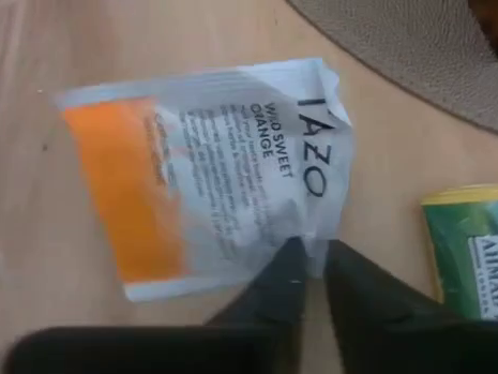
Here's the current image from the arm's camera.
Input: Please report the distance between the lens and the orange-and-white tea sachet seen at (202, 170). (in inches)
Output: Looking through the camera, the orange-and-white tea sachet seen at (202, 170) is about 3.8 inches away.
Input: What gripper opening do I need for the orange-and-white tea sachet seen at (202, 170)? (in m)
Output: From the image, the width of the orange-and-white tea sachet seen at (202, 170) is estimated at 0.073 metres.
